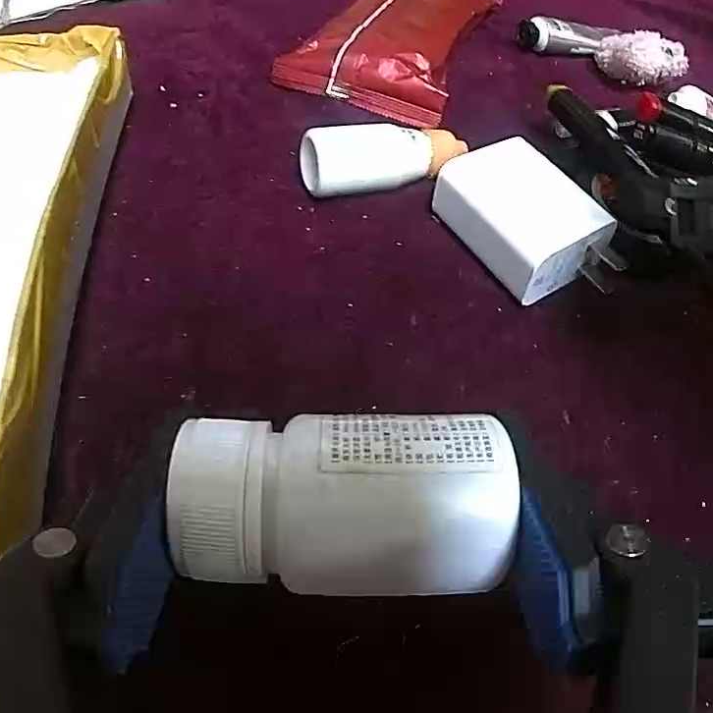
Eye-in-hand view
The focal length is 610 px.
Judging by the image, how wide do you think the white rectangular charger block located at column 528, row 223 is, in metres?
Looks like 0.062 metres.
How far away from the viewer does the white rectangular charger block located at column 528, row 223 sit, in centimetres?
Close to 20.3 centimetres.
